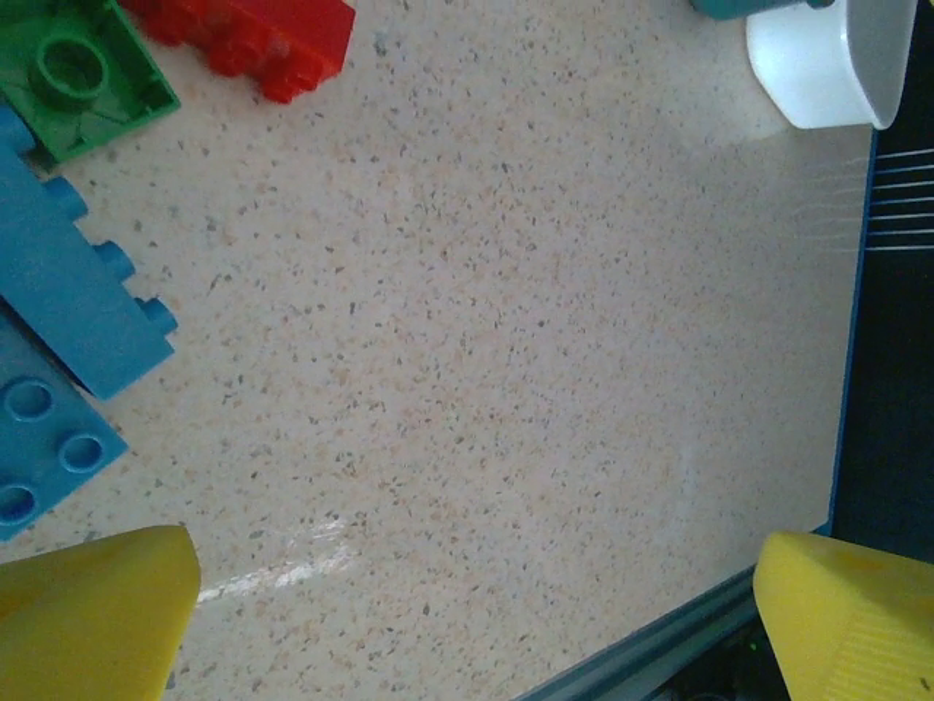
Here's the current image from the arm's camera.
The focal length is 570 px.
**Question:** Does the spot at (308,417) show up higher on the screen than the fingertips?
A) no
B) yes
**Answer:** B) yes

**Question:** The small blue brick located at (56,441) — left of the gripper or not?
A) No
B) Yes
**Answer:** B) Yes

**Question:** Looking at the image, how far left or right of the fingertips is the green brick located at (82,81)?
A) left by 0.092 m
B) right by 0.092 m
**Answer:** A) left by 0.092 m

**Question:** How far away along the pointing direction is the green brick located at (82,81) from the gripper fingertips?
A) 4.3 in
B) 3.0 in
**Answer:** B) 3.0 in

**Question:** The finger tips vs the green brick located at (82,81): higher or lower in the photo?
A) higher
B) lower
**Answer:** B) lower

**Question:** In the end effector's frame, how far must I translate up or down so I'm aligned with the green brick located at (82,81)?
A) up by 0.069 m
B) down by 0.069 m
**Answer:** A) up by 0.069 m

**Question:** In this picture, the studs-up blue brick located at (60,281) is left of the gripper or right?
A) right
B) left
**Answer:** B) left

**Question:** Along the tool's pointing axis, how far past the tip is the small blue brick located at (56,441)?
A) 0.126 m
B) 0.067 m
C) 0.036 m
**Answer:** C) 0.036 m

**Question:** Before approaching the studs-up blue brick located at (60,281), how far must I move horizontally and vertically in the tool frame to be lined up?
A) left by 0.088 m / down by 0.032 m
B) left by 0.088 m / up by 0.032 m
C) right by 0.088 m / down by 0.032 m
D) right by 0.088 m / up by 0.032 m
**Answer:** B) left by 0.088 m / up by 0.032 m

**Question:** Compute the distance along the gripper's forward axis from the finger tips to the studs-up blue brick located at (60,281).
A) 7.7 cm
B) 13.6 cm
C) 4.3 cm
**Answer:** C) 4.3 cm

